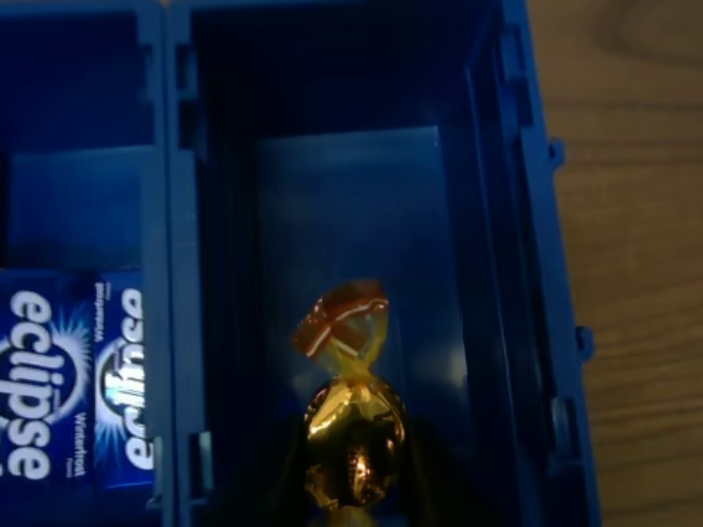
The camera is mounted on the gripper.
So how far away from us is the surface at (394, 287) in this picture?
200 millimetres.
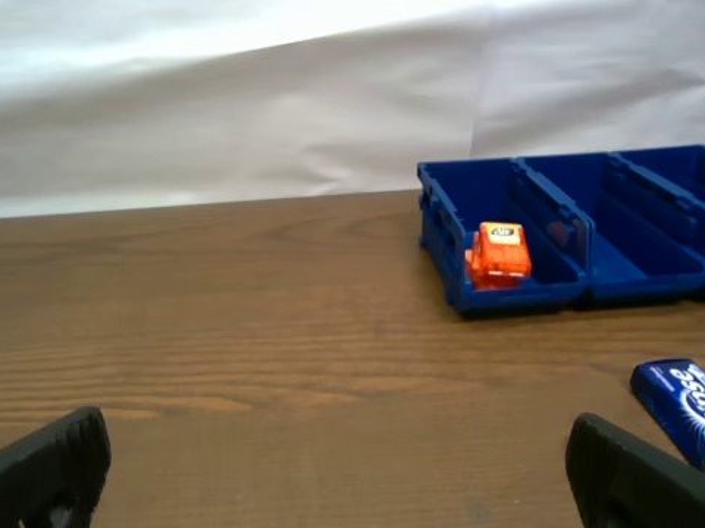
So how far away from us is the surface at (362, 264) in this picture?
478 millimetres.
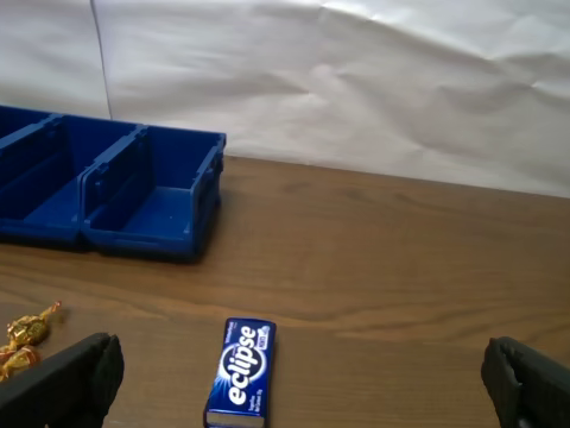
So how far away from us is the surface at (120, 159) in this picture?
404 millimetres.
